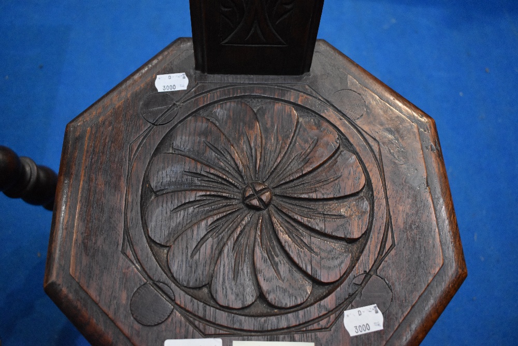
> Can you estimate how wide the carved pinwheel rosette actually is, in centimetres? Roughly is fine. Reply in plain English.
22 centimeters, roughly.
> Teleop here, how wide is the carved flower petal at pixel column 184, row 212 so I can set the jaws, in centimetres? Roughly is fine. Reply in plain English.
3 centimeters, roughly.
> how long is the thing, the white paper slip at pixel column 363, row 320
I need it in centimetres. Roughly is fine. Reply in plain English.
About 3 centimeters.
> Guess the length of the carved flower petal at pixel column 184, row 212. I need it in centimetres. Roughly is fine. Reply in plain English.
I'd guess 8 centimeters.
